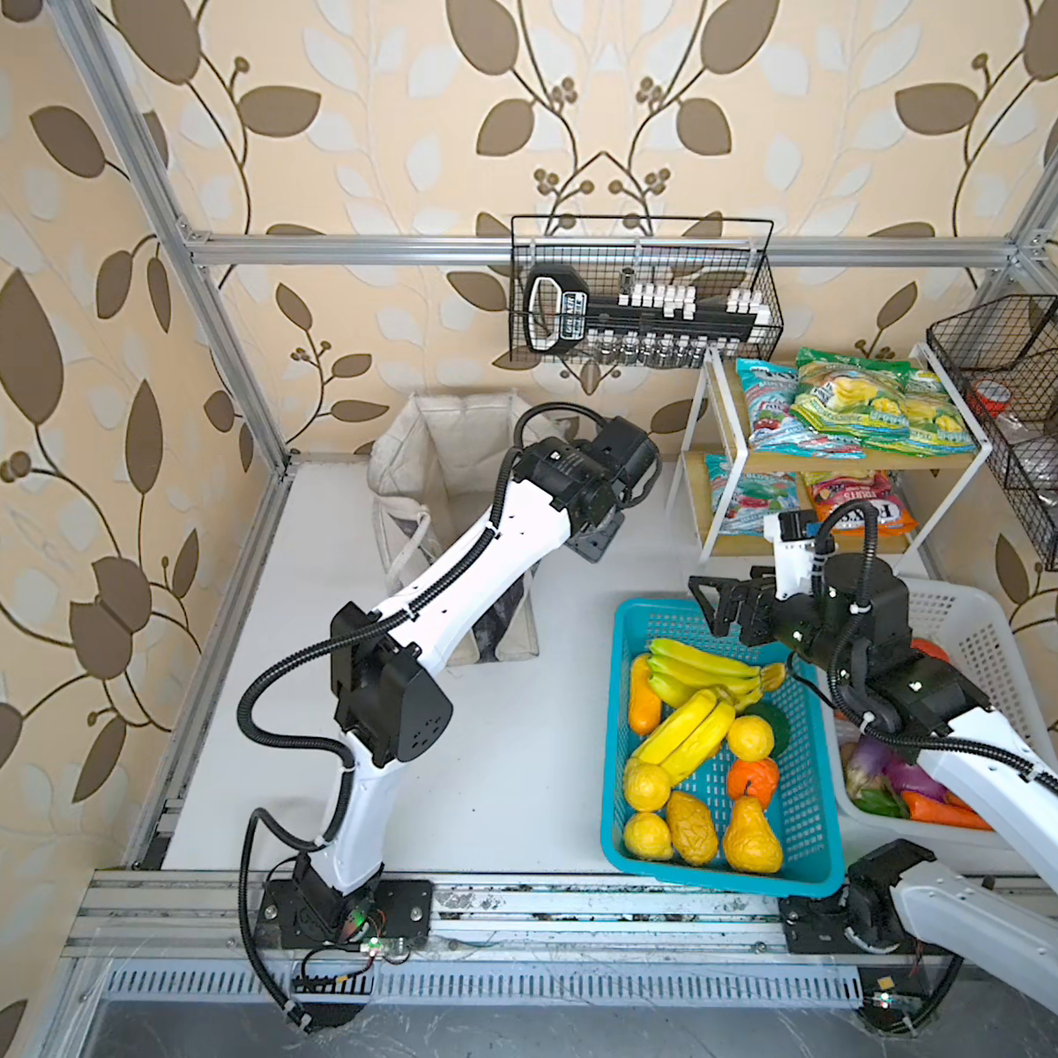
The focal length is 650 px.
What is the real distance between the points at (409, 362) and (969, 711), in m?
0.909
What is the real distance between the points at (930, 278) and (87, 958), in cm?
141.9
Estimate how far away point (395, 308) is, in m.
1.023
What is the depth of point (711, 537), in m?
0.864
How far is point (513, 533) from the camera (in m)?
0.550
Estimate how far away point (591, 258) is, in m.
0.931
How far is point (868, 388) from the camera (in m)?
0.750
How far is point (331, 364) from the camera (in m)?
1.109
